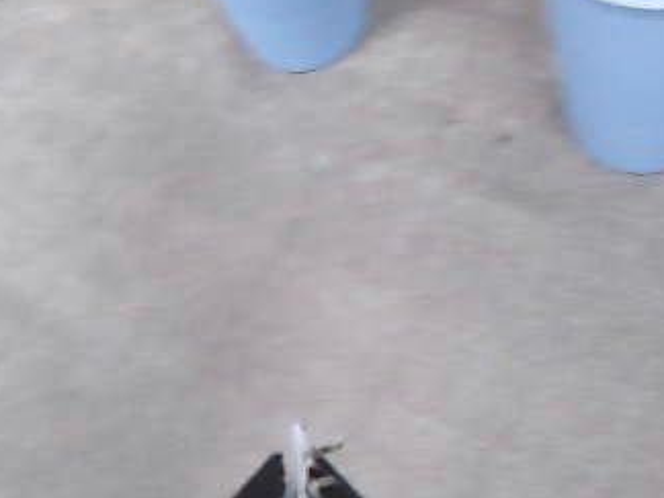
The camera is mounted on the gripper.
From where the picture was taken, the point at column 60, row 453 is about 14 inches away.
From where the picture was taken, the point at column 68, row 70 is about 18 inches away.
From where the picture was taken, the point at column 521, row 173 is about 15 inches away.
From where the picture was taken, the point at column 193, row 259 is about 15 inches away.
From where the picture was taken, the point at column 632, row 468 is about 12 inches away.
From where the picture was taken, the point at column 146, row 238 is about 16 inches away.
